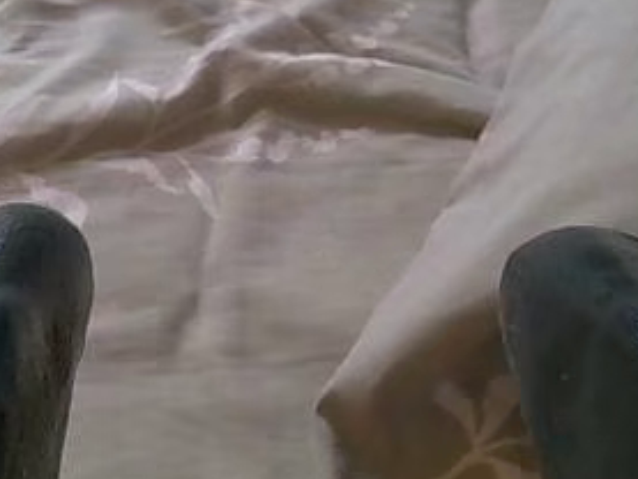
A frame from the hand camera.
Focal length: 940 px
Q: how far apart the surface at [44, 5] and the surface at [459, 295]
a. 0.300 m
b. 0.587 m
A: a. 0.300 m
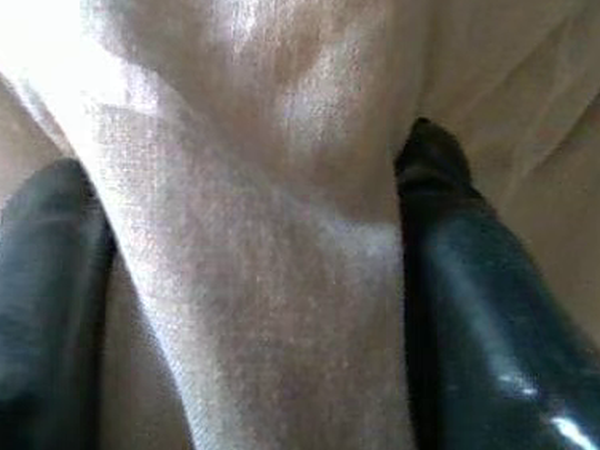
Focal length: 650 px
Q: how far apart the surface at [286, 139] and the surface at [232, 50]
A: 0.012 m
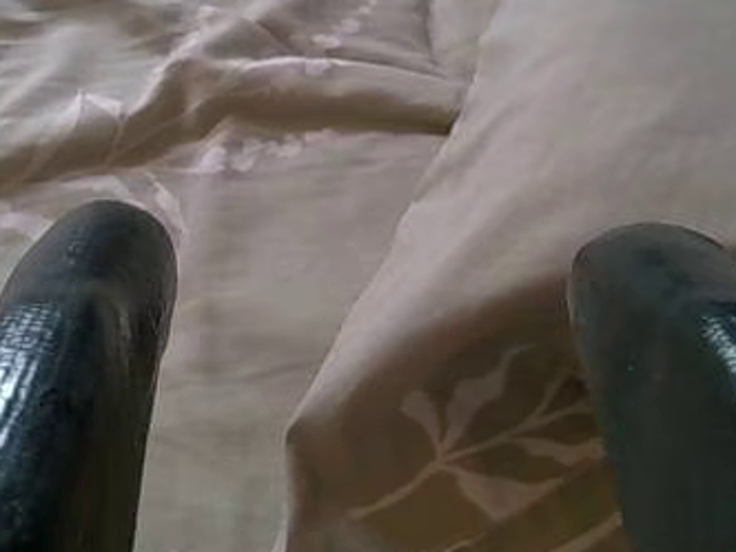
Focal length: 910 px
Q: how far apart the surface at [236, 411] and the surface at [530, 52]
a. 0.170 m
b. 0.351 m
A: a. 0.170 m
